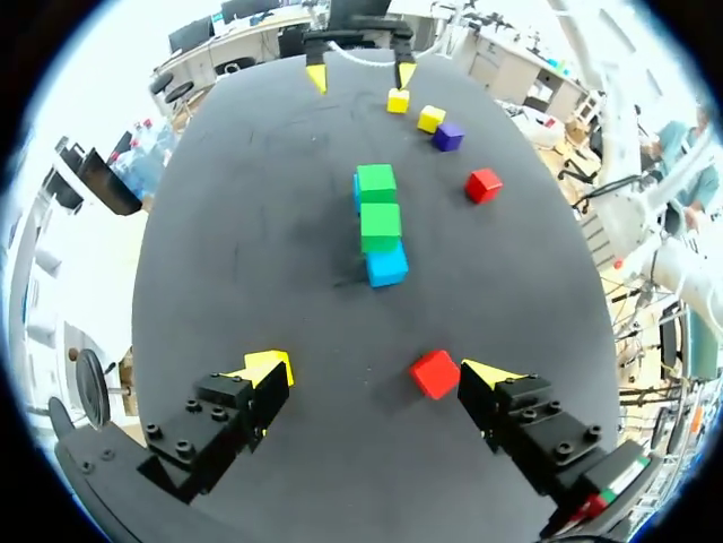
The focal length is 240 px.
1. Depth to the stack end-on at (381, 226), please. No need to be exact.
roughly 177 millimetres
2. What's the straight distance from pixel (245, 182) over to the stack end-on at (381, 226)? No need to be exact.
roughly 207 millimetres
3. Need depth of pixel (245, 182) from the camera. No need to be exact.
roughly 259 millimetres
